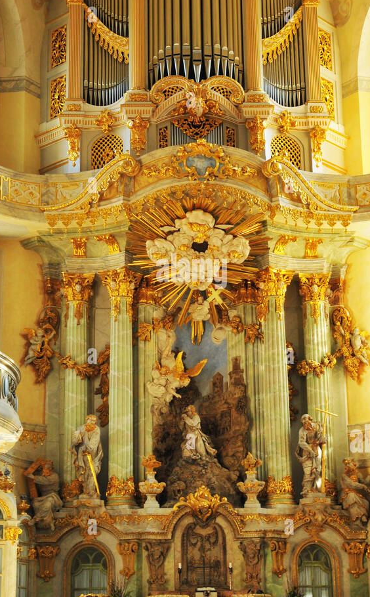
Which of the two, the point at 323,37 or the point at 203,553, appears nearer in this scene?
the point at 203,553

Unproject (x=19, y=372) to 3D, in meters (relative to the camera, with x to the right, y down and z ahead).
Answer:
(-2.81, 1.25, 18.25)

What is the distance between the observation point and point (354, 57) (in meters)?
27.1

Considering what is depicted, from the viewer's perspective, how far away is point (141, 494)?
77.1ft

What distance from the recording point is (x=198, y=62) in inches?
1000

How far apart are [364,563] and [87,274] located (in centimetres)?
900

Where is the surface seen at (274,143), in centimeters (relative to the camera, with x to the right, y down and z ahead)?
(215, -372, 2580)

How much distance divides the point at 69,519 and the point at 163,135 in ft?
29.6

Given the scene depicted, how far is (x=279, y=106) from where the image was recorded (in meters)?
26.0

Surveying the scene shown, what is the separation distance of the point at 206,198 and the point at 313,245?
294 cm

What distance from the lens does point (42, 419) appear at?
24.7m

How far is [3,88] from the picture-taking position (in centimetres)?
2641

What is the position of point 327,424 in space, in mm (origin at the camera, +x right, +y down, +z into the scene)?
(3253, 2885, 24548)

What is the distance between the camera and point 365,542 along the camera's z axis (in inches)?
913

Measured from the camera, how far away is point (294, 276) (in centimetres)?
2574

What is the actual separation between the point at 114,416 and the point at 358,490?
222 inches

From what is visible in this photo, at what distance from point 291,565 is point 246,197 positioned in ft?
26.6

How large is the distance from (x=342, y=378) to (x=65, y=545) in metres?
7.53

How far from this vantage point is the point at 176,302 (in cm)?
2547
